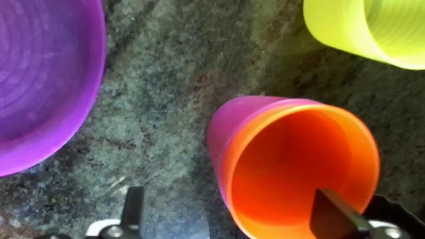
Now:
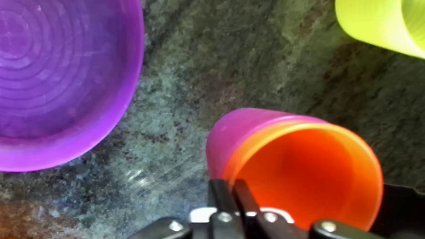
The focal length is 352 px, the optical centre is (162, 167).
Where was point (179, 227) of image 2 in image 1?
moved
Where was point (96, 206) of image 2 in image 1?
[60, 215]
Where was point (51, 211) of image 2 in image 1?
[11, 221]
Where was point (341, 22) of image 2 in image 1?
[309, 27]
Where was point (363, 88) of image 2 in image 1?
[333, 94]
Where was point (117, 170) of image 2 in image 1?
[82, 177]
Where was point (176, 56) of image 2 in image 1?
[142, 59]
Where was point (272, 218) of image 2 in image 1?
moved
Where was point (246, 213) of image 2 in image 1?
moved
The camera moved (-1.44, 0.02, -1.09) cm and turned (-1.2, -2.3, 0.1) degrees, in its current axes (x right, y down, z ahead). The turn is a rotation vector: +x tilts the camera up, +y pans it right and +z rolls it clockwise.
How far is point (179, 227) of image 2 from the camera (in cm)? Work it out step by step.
In image 1: it moved, so can't triangulate
Depth by eye ≈ 11.9 cm
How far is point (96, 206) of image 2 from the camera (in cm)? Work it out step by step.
In image 1: (60, 215)
Lens distortion: small
Corrected for the turn = (60, 215) rotated by (1.2, 2.3, -0.1) degrees = (75, 207)
Parallax in x = 75 - 96 = -21 px
Pixels from centre = 75 - 162 = -87 px
Depth = (focal length · move right - pixels from centre · move ahead) / parallax = (352 · (-1.44) - (-87) · (-1.09)) / (-21) = (-506.88 - 94.83) / (-21) = -601.71 / (-21) = 28.7 cm
